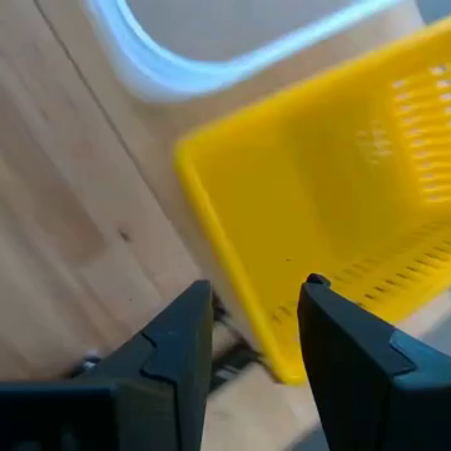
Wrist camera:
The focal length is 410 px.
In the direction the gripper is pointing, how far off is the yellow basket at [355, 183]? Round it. It's 30 cm.
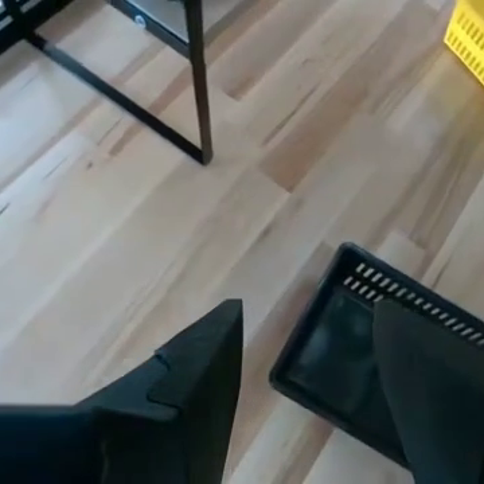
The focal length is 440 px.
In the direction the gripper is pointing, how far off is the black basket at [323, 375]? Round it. It's 18 cm.
